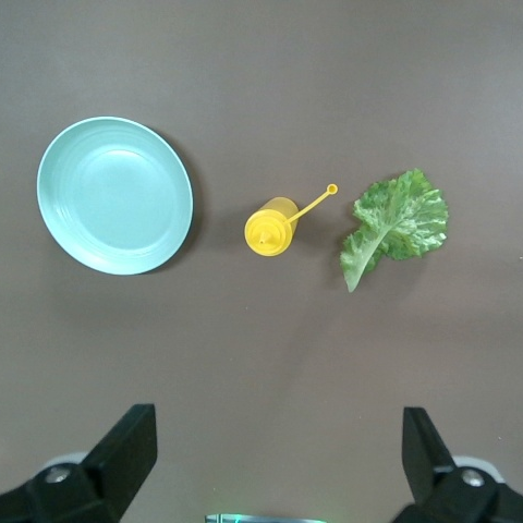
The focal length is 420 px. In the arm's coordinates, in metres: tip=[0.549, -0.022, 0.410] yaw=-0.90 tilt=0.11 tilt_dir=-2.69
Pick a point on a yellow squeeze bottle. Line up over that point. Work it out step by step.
Yellow squeeze bottle: pixel (270, 228)
Where the gripper would land: (306, 241)
Offset right in the image ≈ -0.032 m
Offset up in the image ≈ 0.039 m
Image right, in the arm's axes = (cos(yaw), sin(yaw)) = (cos(-0.90), sin(-0.90)) = (0.622, -0.783)
Image up, in the arm's axes = (-sin(yaw), cos(yaw)) = (0.783, 0.622)
Move = offset right × image right + offset up × image up = -0.032 × (0.622, -0.783) + 0.039 × (0.783, 0.622) = (0.011, 0.049) m
New position = tip + move = (0.549, -0.022) + (0.011, 0.049) = (0.560, 0.027) m
Length of the move = √(0.011² + 0.049²) = 0.050 m
Lined up to begin with (within 0.02 m)? 0.050 ≥ 0.02, so no
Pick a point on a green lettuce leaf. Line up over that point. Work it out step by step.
Green lettuce leaf: pixel (401, 211)
Where the gripper would land: (306, 241)
Offset right in the image ≈ 0.122 m
Offset up in the image ≈ 0.040 m
Image right, in the arm's axes = (cos(yaw), sin(yaw)) = (cos(-0.90), sin(-0.90)) = (0.622, -0.783)
Image up, in the arm's axes = (-sin(yaw), cos(yaw)) = (0.783, 0.622)
Move = offset right × image right + offset up × image up = 0.122 × (0.622, -0.783) + 0.040 × (0.783, 0.622) = (0.107, -0.071) m
New position = tip + move = (0.549, -0.022) + (0.107, -0.071) = (0.656, -0.093) m
Length of the move = √(0.107² + (-0.071)²) = 0.128 m
Lined up to begin with (within 0.02 m)? 0.128 ≥ 0.02, so no
